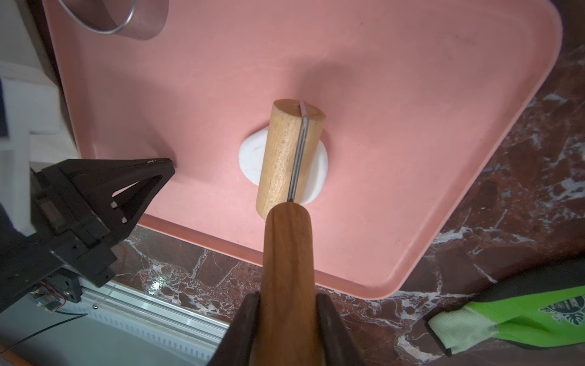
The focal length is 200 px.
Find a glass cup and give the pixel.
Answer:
(139, 22)

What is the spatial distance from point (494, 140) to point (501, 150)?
23 millimetres

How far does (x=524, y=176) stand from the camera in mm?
175

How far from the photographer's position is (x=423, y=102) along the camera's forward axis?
0.16 metres

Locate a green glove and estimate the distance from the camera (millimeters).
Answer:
(506, 317), 212 millimeters

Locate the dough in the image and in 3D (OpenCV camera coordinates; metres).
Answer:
(251,155), at (-0.032, -0.025, 0.193)

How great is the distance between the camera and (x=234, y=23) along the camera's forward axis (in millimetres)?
163

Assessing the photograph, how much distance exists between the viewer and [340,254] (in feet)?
0.78

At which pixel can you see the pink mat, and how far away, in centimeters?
[411, 111], 16.7 centimeters

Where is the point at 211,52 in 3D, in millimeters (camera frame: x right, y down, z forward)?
(-63, -104, 175)

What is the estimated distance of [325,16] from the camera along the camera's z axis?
152 mm

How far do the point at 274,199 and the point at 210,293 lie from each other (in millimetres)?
234

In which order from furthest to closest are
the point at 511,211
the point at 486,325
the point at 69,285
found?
the point at 69,285
the point at 486,325
the point at 511,211

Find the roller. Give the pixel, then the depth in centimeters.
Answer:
(284, 158), 14.8 centimeters

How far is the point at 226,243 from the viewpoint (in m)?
0.26

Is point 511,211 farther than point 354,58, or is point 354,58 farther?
point 511,211

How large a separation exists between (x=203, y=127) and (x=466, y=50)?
0.22m

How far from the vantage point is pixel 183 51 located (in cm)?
17.8

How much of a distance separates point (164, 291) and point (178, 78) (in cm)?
30.4

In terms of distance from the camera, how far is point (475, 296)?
0.23 meters

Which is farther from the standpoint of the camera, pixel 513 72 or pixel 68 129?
pixel 68 129

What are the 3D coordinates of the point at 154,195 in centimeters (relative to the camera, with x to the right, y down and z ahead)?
(-13.6, 1.1, 21.2)
